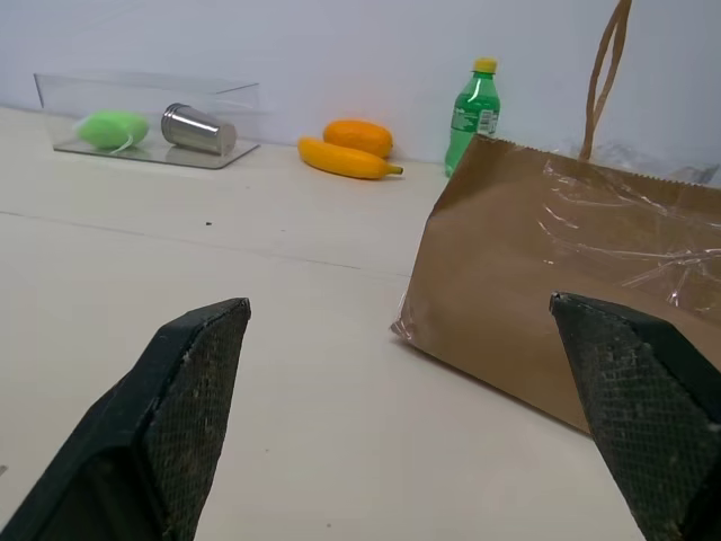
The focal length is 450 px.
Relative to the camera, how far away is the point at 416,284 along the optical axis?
0.27 m

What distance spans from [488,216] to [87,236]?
0.33 m

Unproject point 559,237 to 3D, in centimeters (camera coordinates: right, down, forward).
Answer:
(10.8, -1.8, 23.4)

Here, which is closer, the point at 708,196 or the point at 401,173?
the point at 708,196

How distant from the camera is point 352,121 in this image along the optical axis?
0.70 metres

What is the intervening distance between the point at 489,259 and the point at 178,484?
21.1 centimetres

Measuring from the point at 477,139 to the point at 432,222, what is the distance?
53mm

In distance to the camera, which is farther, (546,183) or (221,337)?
(546,183)

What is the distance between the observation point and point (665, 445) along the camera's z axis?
0.218ft

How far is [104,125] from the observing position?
0.59 m

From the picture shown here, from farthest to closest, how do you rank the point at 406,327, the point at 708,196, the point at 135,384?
1. the point at 406,327
2. the point at 708,196
3. the point at 135,384

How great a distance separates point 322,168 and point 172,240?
287 mm

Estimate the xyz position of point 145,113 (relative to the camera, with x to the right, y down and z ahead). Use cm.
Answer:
(-28.8, -21.8, 61.3)

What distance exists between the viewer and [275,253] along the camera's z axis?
383mm

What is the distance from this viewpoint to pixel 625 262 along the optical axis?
218 mm

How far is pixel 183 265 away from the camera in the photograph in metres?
0.35

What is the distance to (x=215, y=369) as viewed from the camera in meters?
0.08

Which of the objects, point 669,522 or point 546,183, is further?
point 546,183

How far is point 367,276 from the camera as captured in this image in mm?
358

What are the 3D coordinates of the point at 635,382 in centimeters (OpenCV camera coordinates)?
(4.7, 1.8, 7.3)

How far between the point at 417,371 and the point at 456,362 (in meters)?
0.02

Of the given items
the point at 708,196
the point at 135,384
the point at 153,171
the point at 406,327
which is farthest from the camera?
the point at 153,171
